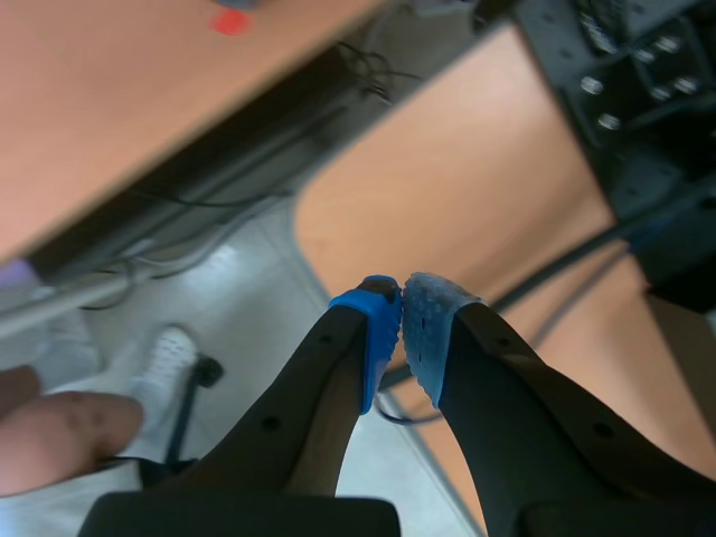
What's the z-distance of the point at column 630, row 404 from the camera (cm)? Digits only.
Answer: 40.0
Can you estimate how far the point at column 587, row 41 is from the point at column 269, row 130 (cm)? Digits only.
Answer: 33.7
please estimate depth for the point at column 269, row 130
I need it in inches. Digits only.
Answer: 20.4
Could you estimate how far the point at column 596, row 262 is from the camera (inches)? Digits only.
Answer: 14.7
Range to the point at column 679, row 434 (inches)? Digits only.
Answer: 16.0
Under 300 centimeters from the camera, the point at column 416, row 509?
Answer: Yep
